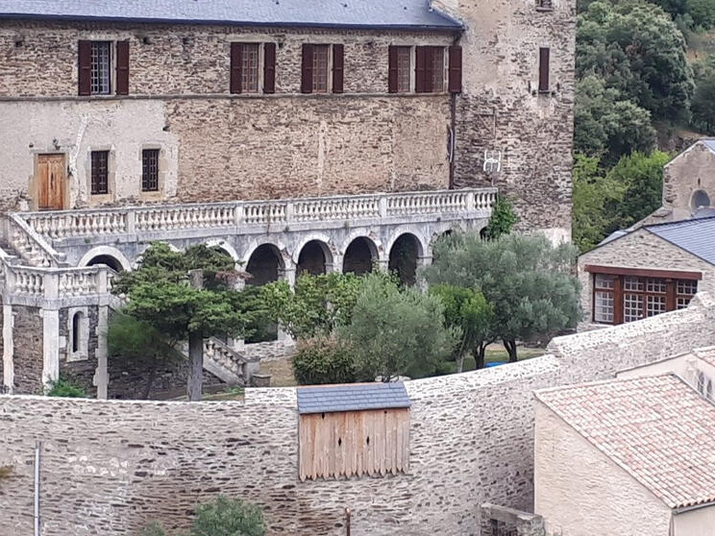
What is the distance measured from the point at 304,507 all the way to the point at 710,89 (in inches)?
1806

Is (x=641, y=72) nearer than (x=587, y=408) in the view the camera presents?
No

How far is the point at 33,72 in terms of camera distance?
42058 millimetres

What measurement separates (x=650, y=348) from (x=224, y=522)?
1290 cm

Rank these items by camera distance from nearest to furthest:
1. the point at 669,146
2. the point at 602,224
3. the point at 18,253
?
the point at 18,253, the point at 602,224, the point at 669,146

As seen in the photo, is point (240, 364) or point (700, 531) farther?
point (240, 364)

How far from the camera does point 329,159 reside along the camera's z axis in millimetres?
48691

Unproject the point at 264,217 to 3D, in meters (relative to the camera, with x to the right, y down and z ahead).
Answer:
(-2.15, -1.17, 44.46)

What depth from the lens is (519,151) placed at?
5068 cm

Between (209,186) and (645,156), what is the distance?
23863 millimetres

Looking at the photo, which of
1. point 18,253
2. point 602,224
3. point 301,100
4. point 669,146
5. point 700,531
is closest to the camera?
point 700,531

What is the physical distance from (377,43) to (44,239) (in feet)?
41.7

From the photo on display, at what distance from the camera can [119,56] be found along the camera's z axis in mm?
43830

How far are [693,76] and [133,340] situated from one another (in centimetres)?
4220

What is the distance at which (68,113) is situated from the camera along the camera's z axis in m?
43.1

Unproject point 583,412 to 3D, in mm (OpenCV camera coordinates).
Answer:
(3947, 2522, 33432)

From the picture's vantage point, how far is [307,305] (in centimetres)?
4014

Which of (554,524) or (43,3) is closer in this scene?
(554,524)

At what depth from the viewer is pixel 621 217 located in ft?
196

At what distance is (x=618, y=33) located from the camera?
242 feet

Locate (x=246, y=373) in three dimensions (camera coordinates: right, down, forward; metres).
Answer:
(-2.34, 2.22, 40.47)

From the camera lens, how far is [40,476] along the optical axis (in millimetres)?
33052

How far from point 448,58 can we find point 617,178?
12.6m
